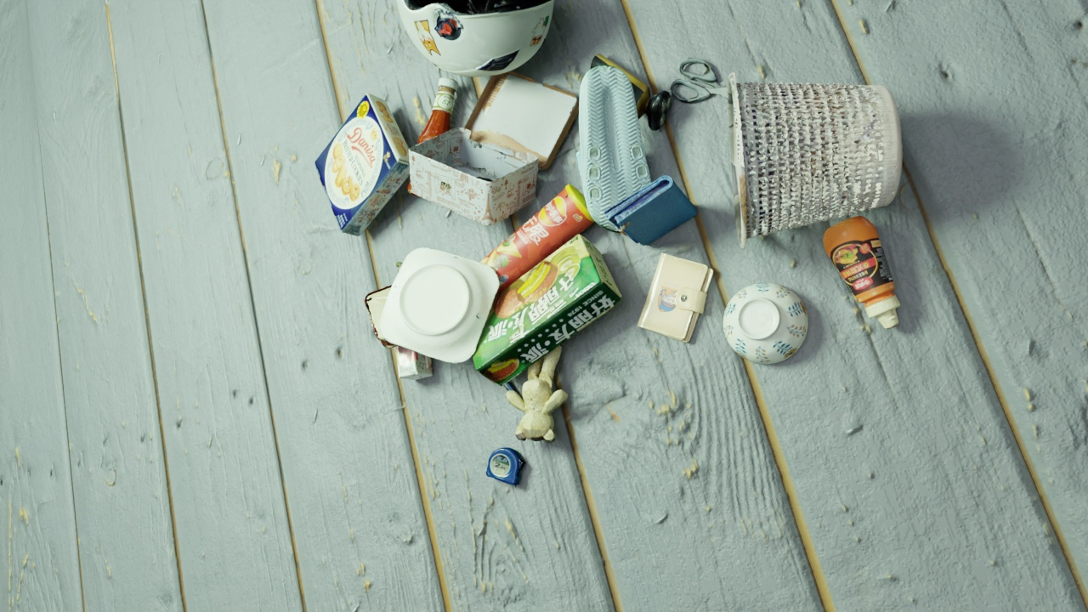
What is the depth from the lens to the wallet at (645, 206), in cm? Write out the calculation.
Edges: (622, 232), (683, 193)
Actual size across the line of sight ≈ 10.4 cm
Apparent size = sqrt((683 - 622)^2 + (232 - 193)^2) = 72 px
Focal length ≈ 780 px
Distance from the camera = focal length * actual size / apparent size = 780 * 10.4 / 72 = 112.7 cm
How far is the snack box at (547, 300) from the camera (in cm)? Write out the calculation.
Edges: (472, 359), (606, 264)
Actual size across the line of sight ≈ 24.9 cm
Apparent size = sqrt((606 - 472)^2 + (359 - 264)^2) = 164 px
Distance from the camera = focal length * actual size / apparent size = 780 * 24.9 / 164 = 118.4 cm
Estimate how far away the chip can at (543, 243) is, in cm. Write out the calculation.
Edges: (496, 273), (584, 200)
Actual size across the line of sight ≈ 17.9 cm
Apparent size = sqrt((584 - 496)^2 + (273 - 200)^2) = 114 px
Distance from the camera = focal length * actual size / apparent size = 780 * 17.9 / 114 = 122.5 cm
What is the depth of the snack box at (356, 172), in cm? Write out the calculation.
Edges: (368, 94), (352, 234)
Actual size across the line of sight ≈ 24.7 cm
Apparent size = sqrt((368 - 352)^2 + (234 - 94)^2) = 141 px
Distance from the camera = focal length * actual size / apparent size = 780 * 24.7 / 141 = 136.6 cm
